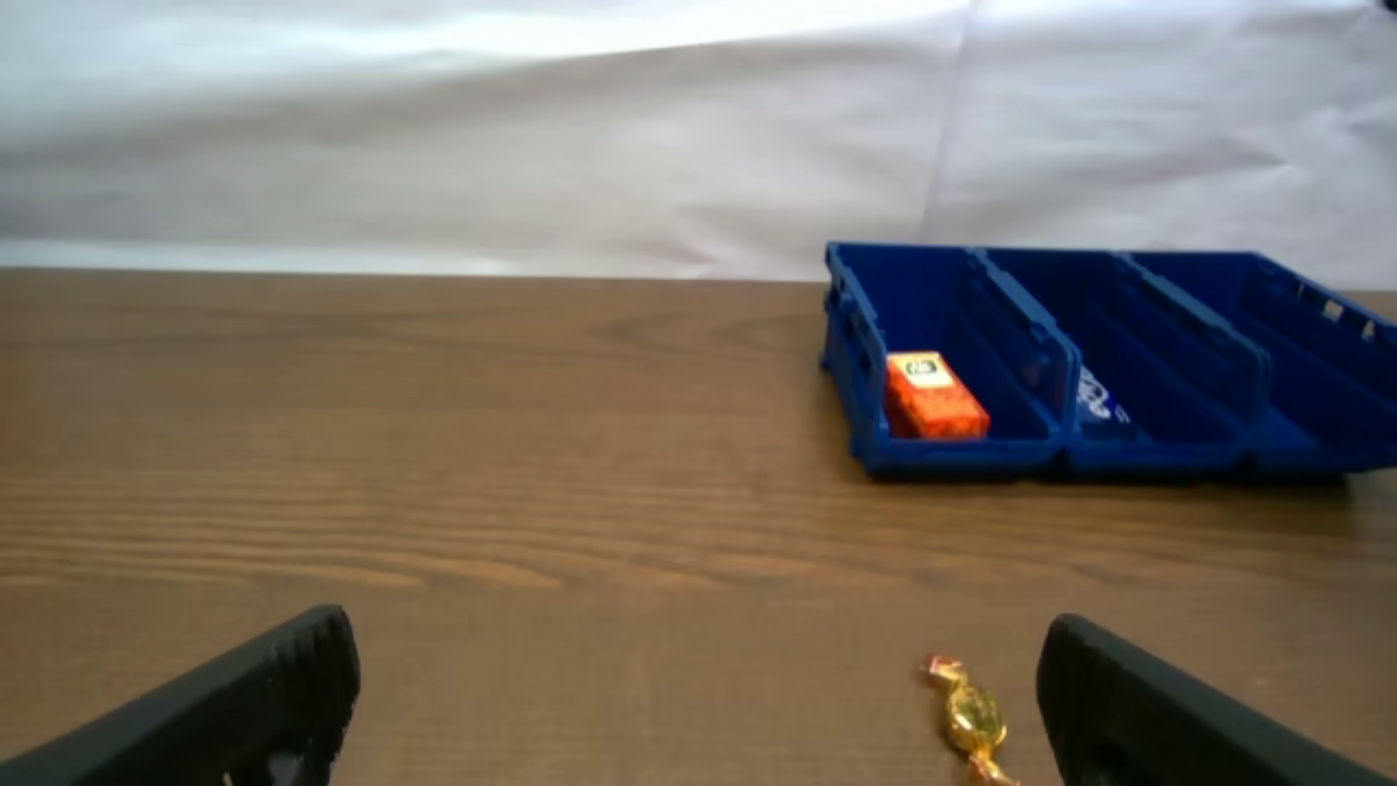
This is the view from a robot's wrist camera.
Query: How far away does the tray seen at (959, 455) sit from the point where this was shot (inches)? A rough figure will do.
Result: The tray seen at (959, 455) sits about 14 inches away.
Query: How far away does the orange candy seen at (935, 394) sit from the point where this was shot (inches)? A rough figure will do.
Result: The orange candy seen at (935, 394) sits about 15 inches away.
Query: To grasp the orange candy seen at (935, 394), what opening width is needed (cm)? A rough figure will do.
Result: I'd say 4 centimeters.
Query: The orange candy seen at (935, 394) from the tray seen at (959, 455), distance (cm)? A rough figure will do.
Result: roughly 3 centimeters
